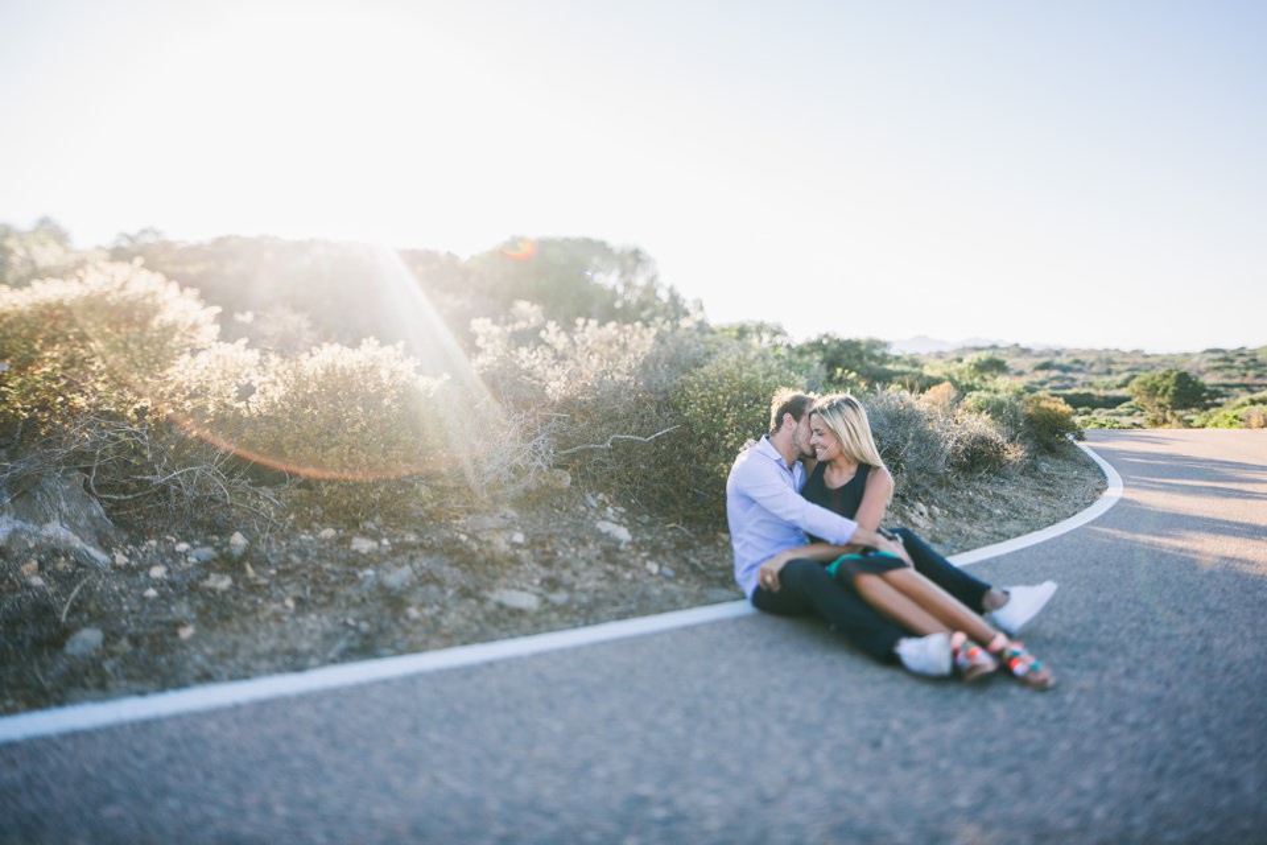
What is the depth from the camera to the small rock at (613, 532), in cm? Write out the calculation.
Edges: (597, 521), (631, 541)
Real span parallel to the image plane ≈ 29.9 cm
Span in the image = √((631 - 597)² + (541 - 521)²) = 39 px
Focal length ≈ 630 px
Distance from the camera = focal length · real span / span in the image = 630 · 29.9 / 39 = 483.0 cm
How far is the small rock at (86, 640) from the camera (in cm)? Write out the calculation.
Edges: (65, 642), (103, 642)
Real span parallel to the image plane ≈ 17.5 cm
Span in the image = 103 - 65 = 38 px
Distance from the camera = focal length · real span / span in the image = 630 · 17.5 / 38 = 290.1 cm
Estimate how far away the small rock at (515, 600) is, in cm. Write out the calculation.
Edges: (490, 595), (540, 603)
Real span parallel to the image plane ≈ 28.9 cm
Span in the image = √((540 - 490)² + (603 - 595)²) = 51 px
Distance from the camera = focal length · real span / span in the image = 630 · 28.9 / 51 = 357.0 cm
